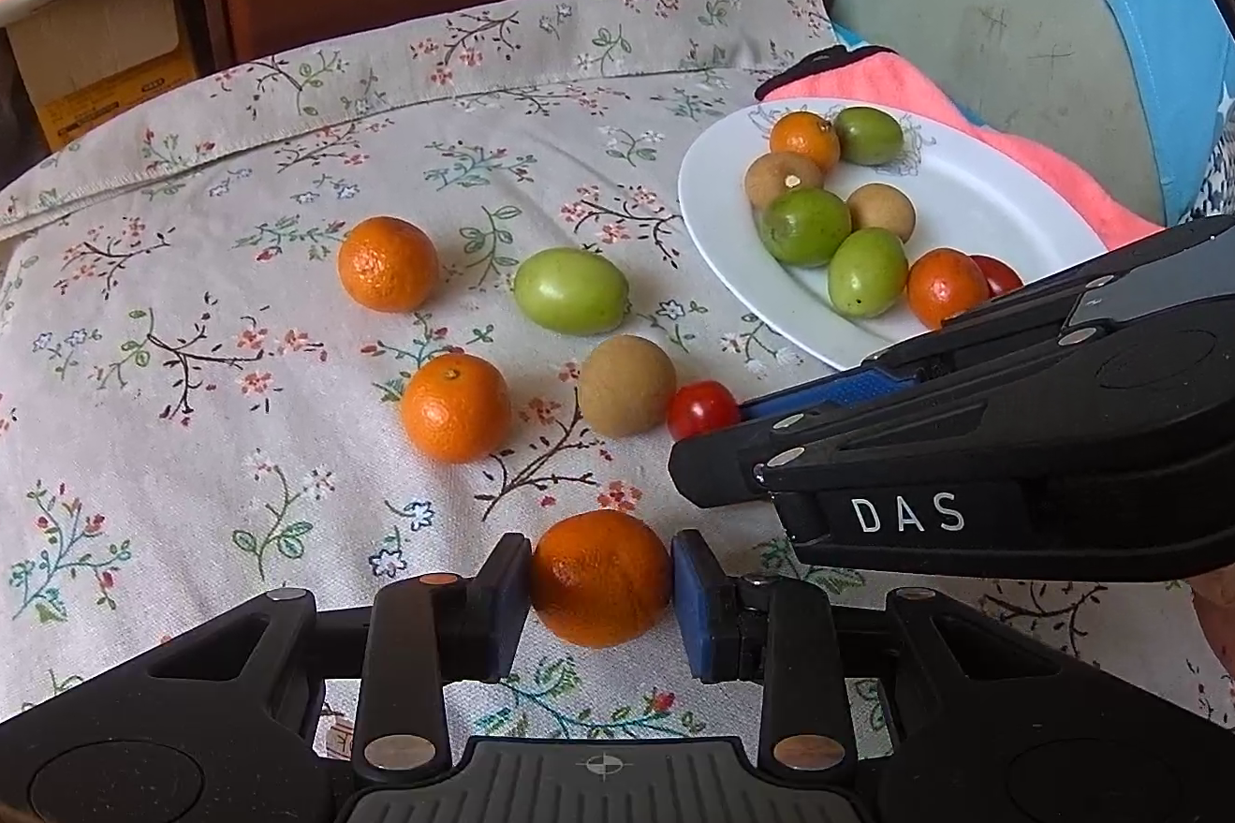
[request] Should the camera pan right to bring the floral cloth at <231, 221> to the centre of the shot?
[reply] no
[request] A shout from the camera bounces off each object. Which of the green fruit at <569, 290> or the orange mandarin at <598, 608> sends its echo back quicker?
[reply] the orange mandarin
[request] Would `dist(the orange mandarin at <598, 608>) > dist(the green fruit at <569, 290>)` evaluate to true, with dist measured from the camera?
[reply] no
